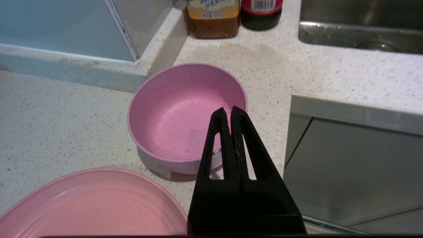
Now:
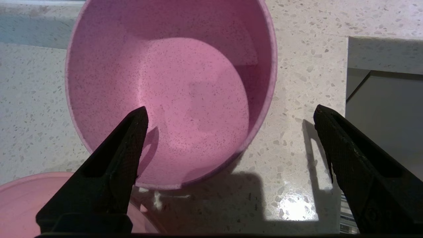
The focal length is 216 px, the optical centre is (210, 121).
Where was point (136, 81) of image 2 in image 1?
[156, 113]
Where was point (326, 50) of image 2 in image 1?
[278, 102]
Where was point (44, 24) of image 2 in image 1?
[92, 71]
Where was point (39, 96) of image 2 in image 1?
[79, 119]
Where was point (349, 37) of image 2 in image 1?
[292, 95]
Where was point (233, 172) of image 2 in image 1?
[217, 174]
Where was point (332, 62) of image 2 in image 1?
[281, 109]
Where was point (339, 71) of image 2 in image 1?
[284, 115]
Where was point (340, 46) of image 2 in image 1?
[286, 100]
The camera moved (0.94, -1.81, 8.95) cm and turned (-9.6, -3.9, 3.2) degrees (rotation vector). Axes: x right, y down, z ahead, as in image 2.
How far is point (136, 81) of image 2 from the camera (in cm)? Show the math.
In image 1: (156, 113)
Lens distortion: small
Without the rotation = (156, 113) rotated by (9.6, 3.9, -3.2) degrees = (169, 79)
Parallax in x = 169 - 136 = 33 px
Pixels from centre = 169 - 210 = -41 px
Depth = (focal length * move right - pixels from centre * move ahead) / parallax = (216 * 0.94 - (-41) * 8.95) / 33 = (203.04 - (-366.95)) / 33 = 569.99 / 33 = 17.3 cm
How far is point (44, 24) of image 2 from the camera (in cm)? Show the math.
In image 1: (92, 71)
Lens distortion: small
Without the rotation = (92, 71) rotated by (9.6, 3.9, -3.2) degrees = (101, 40)
Parallax in x = 101 - 44 = 57 px
Pixels from centre = 101 - 210 = -109 px
Depth = (focal length * move right - pixels from centre * move ahead) / parallax = (216 * 0.94 - (-109) * 8.95) / 57 = (203.04 - (-975.55)) / 57 = 1178.59 / 57 = 20.7 cm
